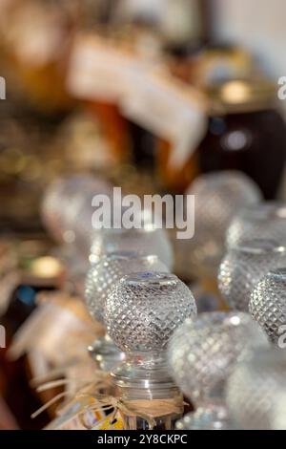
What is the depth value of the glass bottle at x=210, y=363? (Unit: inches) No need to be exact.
26in.
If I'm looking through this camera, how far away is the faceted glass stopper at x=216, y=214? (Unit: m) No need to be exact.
1.02m.
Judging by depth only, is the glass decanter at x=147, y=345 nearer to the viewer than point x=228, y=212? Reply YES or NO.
YES.
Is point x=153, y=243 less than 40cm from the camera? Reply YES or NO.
NO.
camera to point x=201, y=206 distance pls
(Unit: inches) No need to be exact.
40in.
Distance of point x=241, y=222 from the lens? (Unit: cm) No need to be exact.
92cm.
